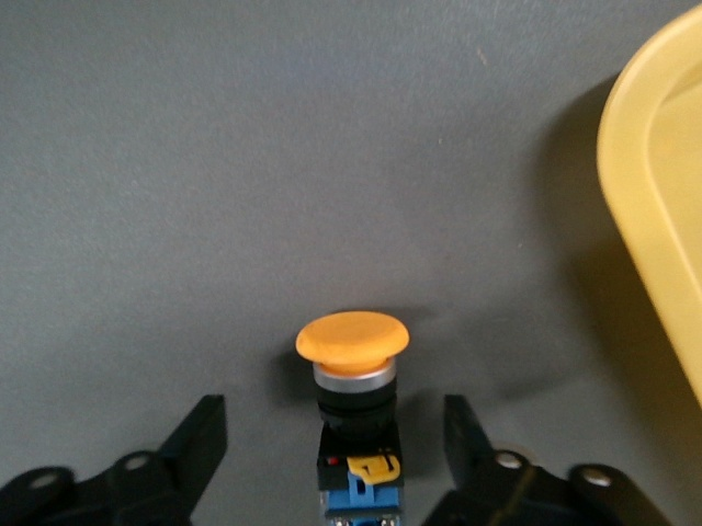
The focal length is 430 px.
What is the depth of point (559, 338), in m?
0.17
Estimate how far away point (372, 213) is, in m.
0.16
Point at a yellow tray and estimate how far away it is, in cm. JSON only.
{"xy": [649, 181], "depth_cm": 12.4}
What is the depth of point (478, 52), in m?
0.15
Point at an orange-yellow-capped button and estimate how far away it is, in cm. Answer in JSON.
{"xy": [354, 342], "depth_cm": 14.1}
